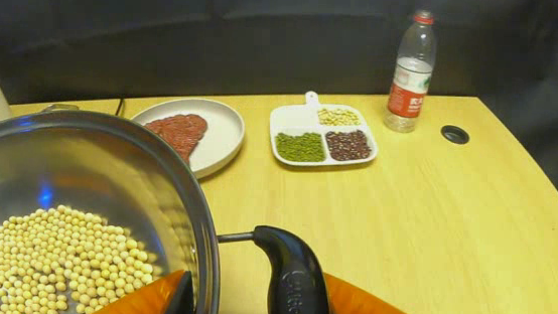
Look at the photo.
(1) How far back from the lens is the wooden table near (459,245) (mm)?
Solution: That's 337 mm.
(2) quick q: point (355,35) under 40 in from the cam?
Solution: yes
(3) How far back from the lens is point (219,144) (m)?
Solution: Its depth is about 0.498 m.
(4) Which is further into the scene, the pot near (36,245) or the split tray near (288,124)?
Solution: The split tray is further away.
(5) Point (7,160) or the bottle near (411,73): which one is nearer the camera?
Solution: Pretty sure it's point (7,160).
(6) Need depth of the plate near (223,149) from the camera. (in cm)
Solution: Maybe 48.5 cm.
